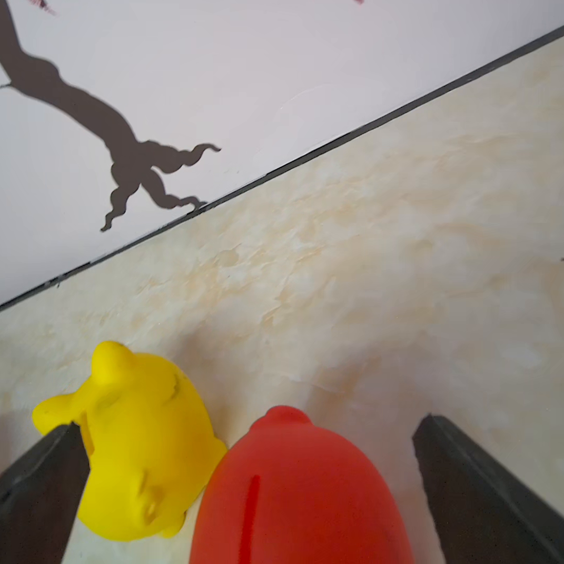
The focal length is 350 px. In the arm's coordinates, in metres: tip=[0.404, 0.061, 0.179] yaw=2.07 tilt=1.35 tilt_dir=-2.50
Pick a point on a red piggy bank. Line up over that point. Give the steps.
Red piggy bank: pixel (299, 489)
Where the gripper would land: (356, 516)
Error right in the image ≈ -0.018 m
Error up in the image ≈ 0.009 m
Image right, in the arm's axes = (cos(yaw), sin(yaw)) = (cos(2.07), sin(2.07)) = (-0.479, 0.878)
Image up, in the arm's axes = (-sin(yaw), cos(yaw)) = (-0.878, -0.479)
Move = error right × image right + error up × image up = -0.018 × (-0.479, 0.878) + 0.009 × (-0.878, -0.479) = (0.001, -0.020) m
Goal = tip + move = (0.404, 0.061) + (0.001, -0.020) = (0.405, 0.041) m
Length of the move = √(0.001² + (-0.020)²) = 0.02002 m
Lined up before the move (within 0.02 m)? 0.02002 ≥ 0.02, so no
